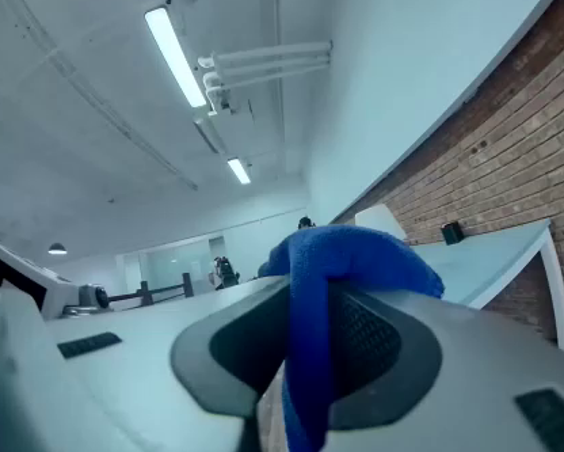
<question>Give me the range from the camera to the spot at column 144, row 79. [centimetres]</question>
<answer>199 cm.</answer>
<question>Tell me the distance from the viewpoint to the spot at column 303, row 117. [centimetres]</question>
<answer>310 cm.</answer>
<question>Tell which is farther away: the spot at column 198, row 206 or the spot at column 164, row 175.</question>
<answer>The spot at column 198, row 206.</answer>
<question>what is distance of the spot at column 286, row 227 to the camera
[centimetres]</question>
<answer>546 cm.</answer>
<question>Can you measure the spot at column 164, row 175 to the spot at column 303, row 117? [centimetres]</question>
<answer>348 cm.</answer>
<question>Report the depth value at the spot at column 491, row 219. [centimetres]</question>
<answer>78 cm.</answer>
